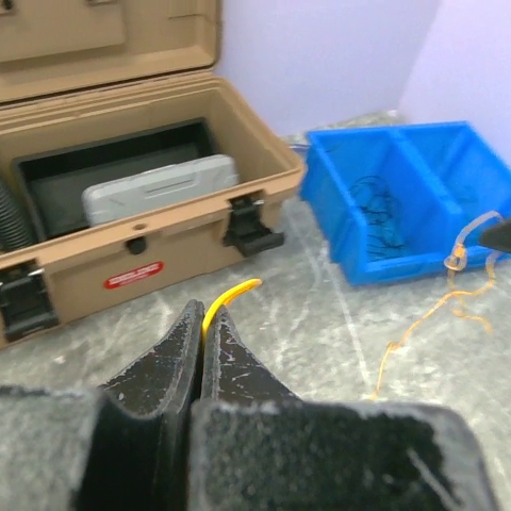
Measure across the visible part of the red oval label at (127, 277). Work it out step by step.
Physical span: about 7.5 cm
Edges: (104, 286), (162, 265)
Apparent span = sqrt((162 - 104)^2 + (286 - 265)^2) = 62 px
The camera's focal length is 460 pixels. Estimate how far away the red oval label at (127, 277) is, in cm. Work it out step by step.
Depth = focal length * physical span / apparent span = 460 * 7.5 / 62 = 55.6 cm
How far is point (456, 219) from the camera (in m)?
0.638
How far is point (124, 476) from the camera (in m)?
0.046
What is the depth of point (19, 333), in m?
0.415
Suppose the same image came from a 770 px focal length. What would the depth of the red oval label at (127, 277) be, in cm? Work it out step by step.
Depth = focal length * physical span / apparent span = 770 * 7.5 / 62 = 93.1 cm
